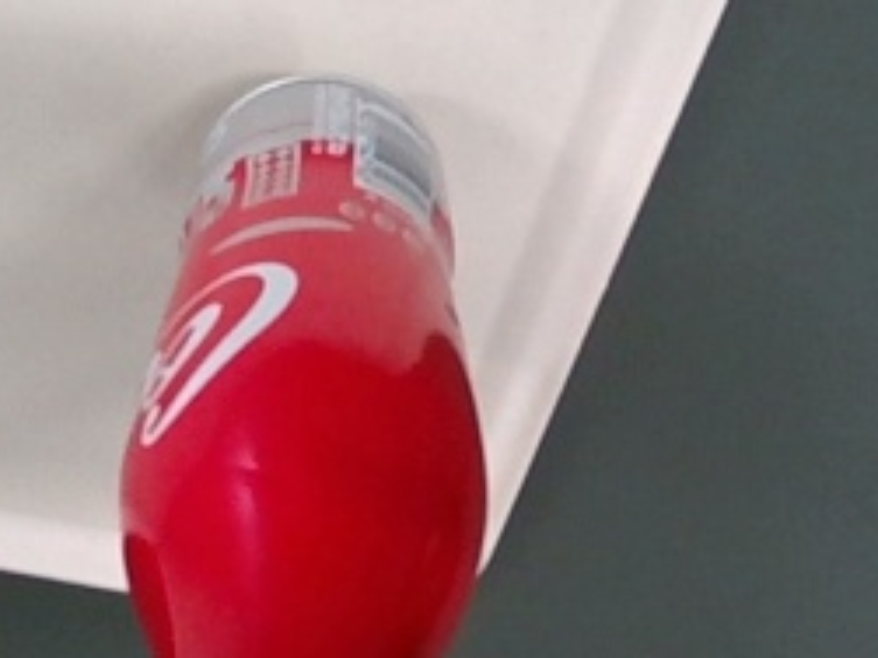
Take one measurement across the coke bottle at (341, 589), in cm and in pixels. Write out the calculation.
Real size ≈ 4.0 cm
Opposite edges: (131, 589), (470, 589)
Size in pixels = 470 - 131 = 339 px
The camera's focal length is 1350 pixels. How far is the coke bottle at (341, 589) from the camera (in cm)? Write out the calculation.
Distance = focal length · real size / size in pixels = 1350 · 4.0 / 339 = 15.9 cm
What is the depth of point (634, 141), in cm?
30.3
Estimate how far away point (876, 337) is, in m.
0.34
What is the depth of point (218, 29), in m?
0.29
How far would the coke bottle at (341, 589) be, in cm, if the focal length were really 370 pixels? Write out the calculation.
Distance = focal length · real size / size in pixels = 370 · 4.0 / 339 = 4.4 cm
